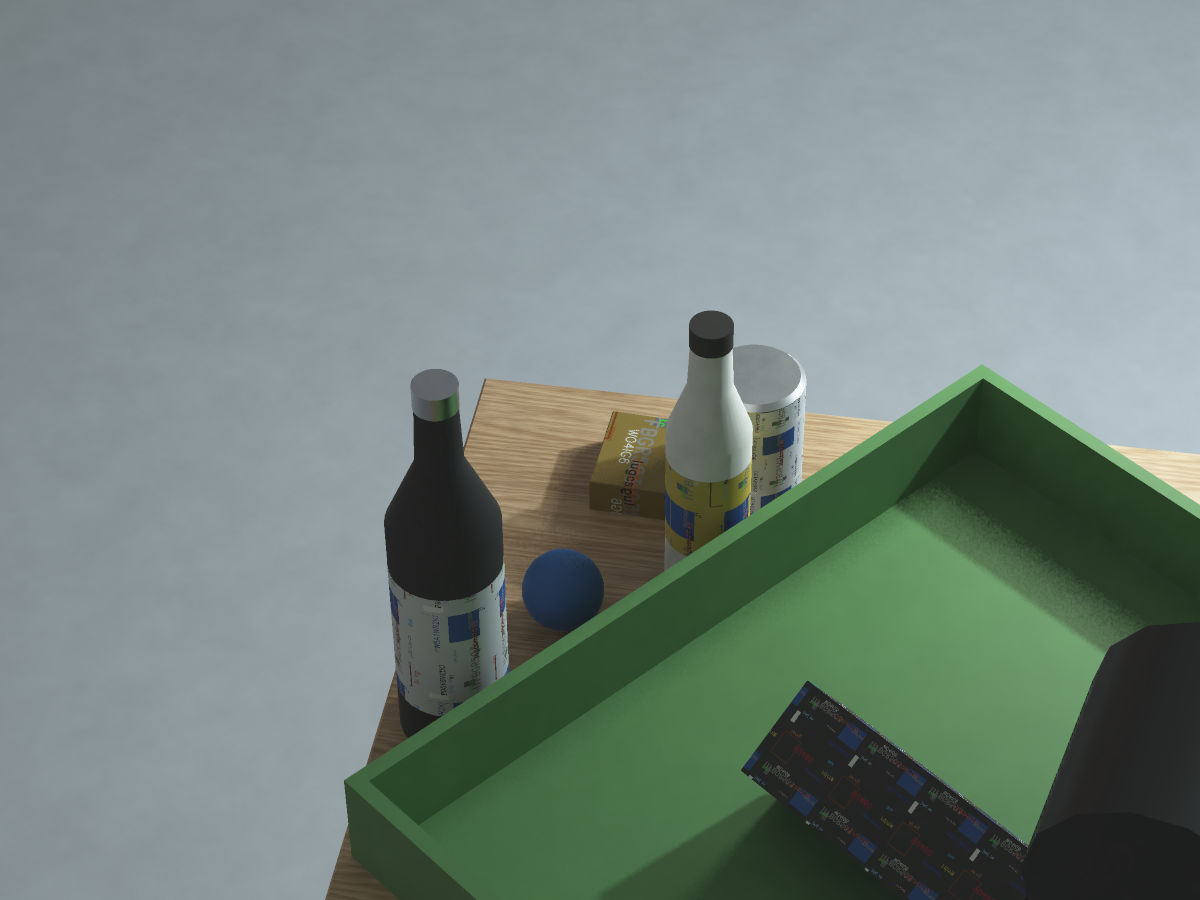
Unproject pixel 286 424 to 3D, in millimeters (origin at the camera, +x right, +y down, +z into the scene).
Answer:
(-340, -28, 3150)

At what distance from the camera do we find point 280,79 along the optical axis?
11.904ft

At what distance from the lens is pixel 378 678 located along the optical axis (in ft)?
9.417

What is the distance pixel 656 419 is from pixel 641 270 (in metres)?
1.184

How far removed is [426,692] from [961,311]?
1.488m

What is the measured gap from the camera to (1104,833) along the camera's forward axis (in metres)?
1.198

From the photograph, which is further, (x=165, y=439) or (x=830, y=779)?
(x=165, y=439)

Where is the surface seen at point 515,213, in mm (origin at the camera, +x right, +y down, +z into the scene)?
(-100, -279, 3422)

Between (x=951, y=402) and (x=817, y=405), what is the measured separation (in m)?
1.048

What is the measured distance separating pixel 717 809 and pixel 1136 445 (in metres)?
1.313

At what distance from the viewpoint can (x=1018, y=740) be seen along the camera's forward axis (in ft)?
6.446

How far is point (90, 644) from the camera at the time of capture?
2.908 metres

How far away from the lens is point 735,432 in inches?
77.88

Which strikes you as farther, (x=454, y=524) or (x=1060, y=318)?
(x=1060, y=318)

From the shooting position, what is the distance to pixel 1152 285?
3.312 metres

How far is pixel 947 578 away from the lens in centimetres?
208.0

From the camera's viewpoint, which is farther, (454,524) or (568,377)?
(568,377)
